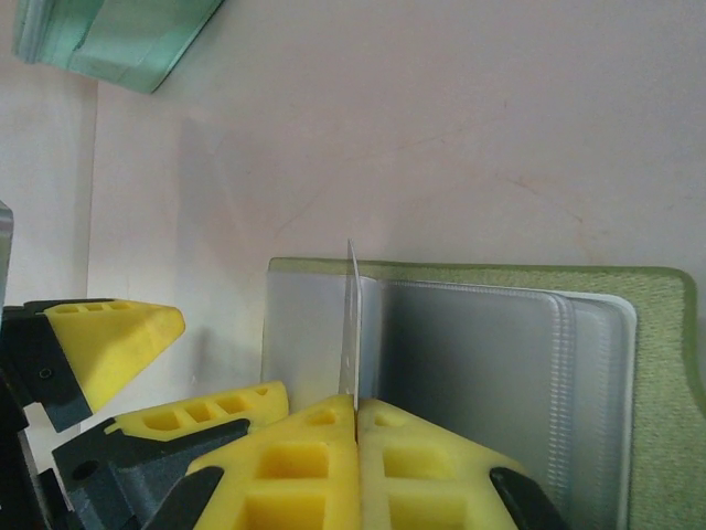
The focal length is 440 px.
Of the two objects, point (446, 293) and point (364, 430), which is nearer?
point (364, 430)

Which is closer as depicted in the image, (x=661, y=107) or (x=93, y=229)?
(x=661, y=107)

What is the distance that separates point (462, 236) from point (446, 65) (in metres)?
0.052

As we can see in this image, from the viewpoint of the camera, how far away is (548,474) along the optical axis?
0.097 m

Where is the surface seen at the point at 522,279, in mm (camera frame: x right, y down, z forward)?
(42, 4, 107)

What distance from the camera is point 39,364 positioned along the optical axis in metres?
0.195

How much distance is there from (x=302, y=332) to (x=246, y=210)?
0.257ft

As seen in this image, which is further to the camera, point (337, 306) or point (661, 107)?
point (337, 306)

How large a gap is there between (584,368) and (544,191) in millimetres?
42

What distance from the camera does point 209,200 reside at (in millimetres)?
259

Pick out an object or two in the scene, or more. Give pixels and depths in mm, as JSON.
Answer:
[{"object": "olive-green card holder", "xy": [653, 331], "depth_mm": 85}, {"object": "thin white credit card", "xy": [351, 320], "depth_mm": 147}]

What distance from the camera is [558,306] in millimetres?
99

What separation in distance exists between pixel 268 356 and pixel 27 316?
0.108 meters

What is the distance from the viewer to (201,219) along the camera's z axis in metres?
0.267

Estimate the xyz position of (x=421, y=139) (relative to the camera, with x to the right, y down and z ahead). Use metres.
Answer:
(0.022, -0.039, 0.134)

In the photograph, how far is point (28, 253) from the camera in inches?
21.23

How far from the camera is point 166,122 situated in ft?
1.084

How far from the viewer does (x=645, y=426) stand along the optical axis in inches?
3.36
